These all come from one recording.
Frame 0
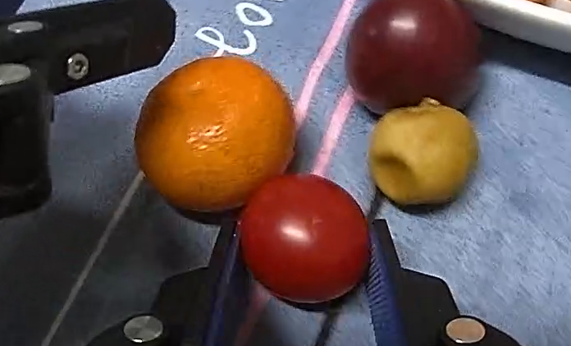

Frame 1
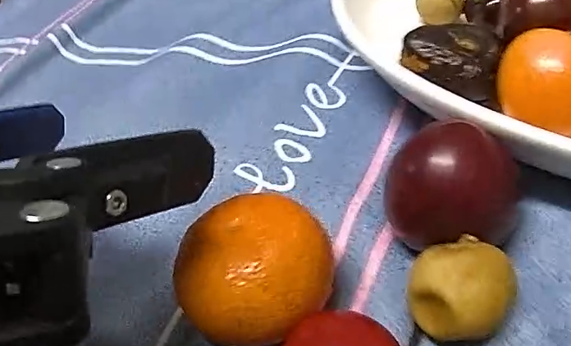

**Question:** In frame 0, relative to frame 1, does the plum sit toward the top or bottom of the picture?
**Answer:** Top

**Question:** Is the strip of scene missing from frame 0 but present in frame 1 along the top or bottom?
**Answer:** Top

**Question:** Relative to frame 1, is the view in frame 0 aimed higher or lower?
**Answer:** Lower

